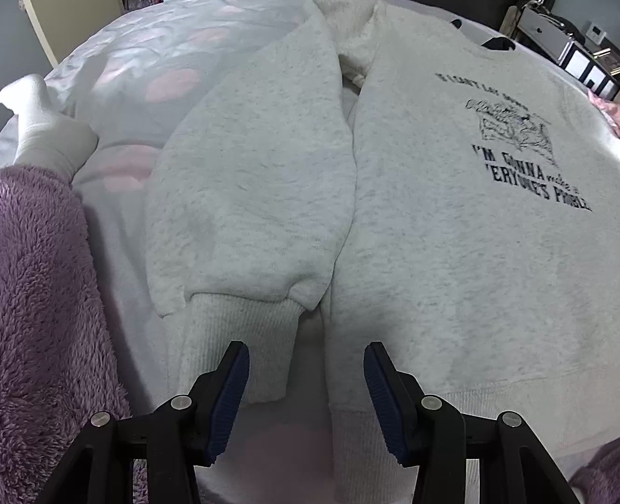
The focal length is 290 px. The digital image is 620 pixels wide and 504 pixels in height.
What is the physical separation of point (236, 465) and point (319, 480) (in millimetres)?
47

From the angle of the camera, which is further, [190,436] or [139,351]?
[139,351]

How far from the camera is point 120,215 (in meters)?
0.189

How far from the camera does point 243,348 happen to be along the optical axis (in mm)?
108

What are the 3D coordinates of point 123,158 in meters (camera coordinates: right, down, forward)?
(-0.171, -0.091, 0.215)

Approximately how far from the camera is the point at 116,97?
263mm

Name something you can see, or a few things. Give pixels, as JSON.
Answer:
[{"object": "fluffy purple sleeve", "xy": [12, 311]}, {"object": "white sock", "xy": [45, 126]}]

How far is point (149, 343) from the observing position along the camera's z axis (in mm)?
151

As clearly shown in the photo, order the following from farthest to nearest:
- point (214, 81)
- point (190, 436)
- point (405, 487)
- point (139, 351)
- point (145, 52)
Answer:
1. point (145, 52)
2. point (214, 81)
3. point (139, 351)
4. point (405, 487)
5. point (190, 436)

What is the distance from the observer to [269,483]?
0.120 metres

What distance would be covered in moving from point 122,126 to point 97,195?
93mm

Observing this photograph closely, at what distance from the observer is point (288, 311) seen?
0.147 meters

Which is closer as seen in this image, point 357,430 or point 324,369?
point 357,430

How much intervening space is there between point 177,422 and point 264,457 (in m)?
0.092

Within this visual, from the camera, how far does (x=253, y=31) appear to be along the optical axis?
330mm

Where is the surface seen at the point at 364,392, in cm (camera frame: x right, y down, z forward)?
(2.8, 7.1, 13.2)

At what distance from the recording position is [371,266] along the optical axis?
0.159 m

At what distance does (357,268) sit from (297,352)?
58 millimetres
